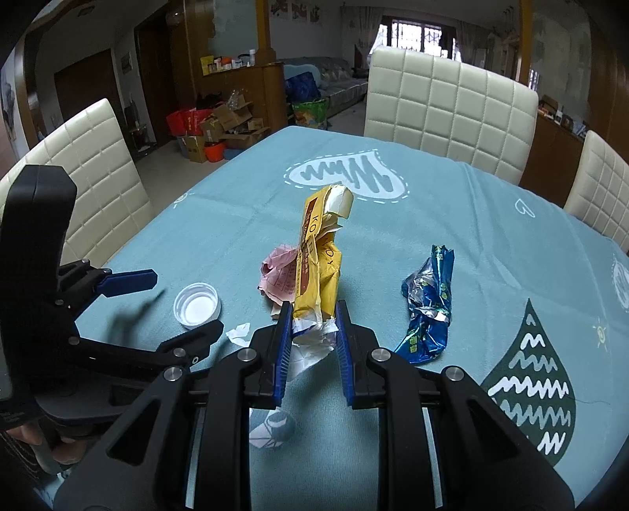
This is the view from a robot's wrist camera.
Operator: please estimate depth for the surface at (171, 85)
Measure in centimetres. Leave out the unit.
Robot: 231.0
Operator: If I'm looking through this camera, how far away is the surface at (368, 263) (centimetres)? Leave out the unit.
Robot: 20.8
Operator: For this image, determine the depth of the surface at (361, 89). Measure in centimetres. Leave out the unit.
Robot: 337.2
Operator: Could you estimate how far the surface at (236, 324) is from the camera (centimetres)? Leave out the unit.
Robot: 17.1
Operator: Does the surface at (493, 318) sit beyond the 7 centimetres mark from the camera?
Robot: Yes.
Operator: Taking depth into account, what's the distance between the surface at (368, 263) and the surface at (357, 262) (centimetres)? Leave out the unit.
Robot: 1.0
